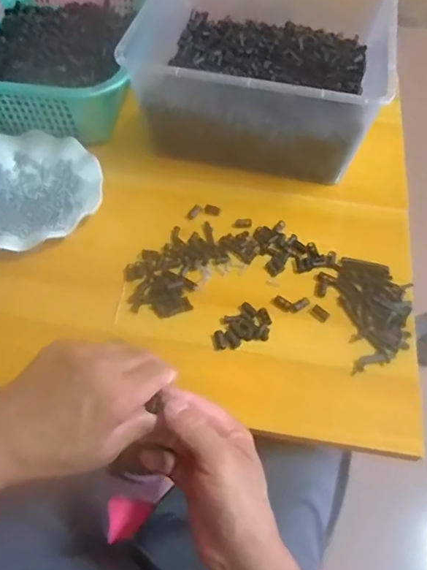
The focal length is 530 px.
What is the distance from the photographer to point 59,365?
356 millimetres

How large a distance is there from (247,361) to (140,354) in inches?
5.90

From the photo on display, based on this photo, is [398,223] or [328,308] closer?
[328,308]

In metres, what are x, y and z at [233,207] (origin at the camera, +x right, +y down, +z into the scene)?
(0.023, -0.090, 0.616)

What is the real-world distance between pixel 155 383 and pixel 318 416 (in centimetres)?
18.2

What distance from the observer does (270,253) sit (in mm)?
583

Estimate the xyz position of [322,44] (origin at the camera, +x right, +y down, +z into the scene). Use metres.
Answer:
(0.150, -0.329, 0.710)

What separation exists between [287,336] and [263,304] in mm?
43

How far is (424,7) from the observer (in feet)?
6.456

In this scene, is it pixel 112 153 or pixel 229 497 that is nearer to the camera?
pixel 229 497

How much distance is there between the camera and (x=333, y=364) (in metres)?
0.508

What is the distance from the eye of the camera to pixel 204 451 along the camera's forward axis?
36.0 centimetres

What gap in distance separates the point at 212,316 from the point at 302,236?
14.7 centimetres

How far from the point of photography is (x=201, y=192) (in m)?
0.627

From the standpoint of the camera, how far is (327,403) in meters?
0.490

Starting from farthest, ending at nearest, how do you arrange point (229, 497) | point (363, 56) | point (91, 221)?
1. point (363, 56)
2. point (91, 221)
3. point (229, 497)

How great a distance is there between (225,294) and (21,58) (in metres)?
0.471

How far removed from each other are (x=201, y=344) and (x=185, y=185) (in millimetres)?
211

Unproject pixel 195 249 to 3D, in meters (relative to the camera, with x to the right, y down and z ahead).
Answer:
(-0.020, -0.039, 0.582)

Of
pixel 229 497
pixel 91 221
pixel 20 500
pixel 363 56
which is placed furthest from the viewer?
pixel 363 56

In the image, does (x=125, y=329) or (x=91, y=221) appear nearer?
(x=125, y=329)

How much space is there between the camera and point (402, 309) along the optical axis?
0.538m

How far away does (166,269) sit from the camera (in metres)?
0.566
